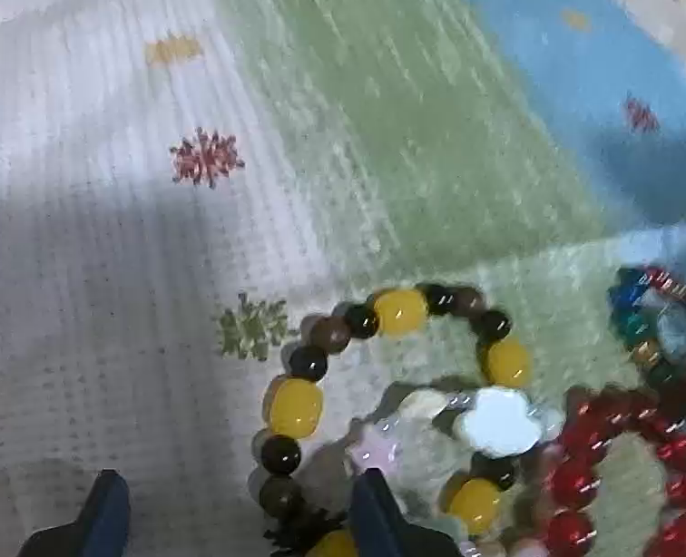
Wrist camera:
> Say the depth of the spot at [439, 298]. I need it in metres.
0.156 metres
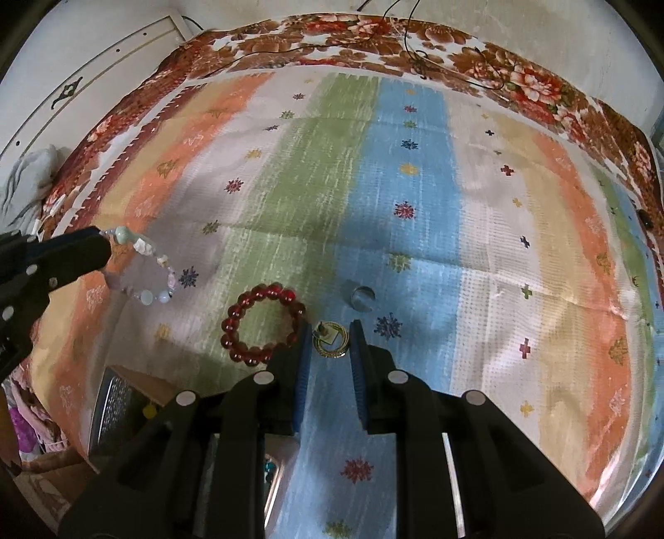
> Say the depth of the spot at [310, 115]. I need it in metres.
0.332 metres
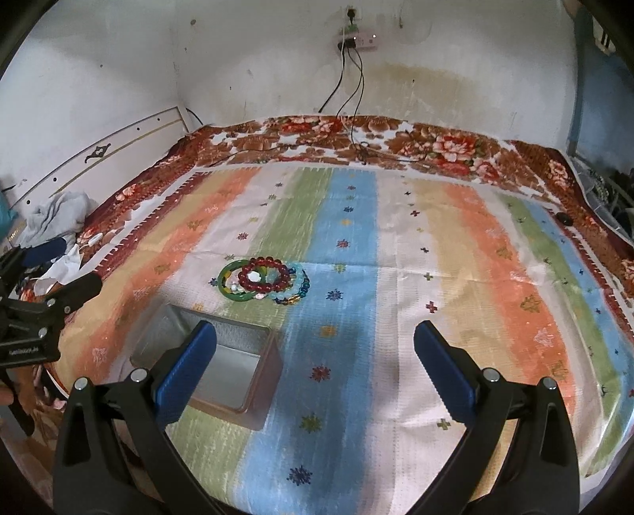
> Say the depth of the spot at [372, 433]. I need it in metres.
0.189 metres
